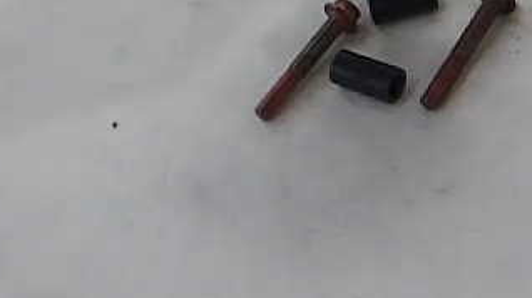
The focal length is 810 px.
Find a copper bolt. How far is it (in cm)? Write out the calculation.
Pixel: (342, 14)
Edge pixels: (256, 112), (353, 3)
Span in pixels = √((353 − 256)² + (112 − 3)²) = 146 px
True span ≈ 7.4 cm
Depth = focal length × true span ÷ span in pixels = 810 × 7.4 ÷ 146 = 41.1 cm
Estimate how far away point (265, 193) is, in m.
0.39
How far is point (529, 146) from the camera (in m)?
0.37
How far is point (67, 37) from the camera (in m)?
0.48
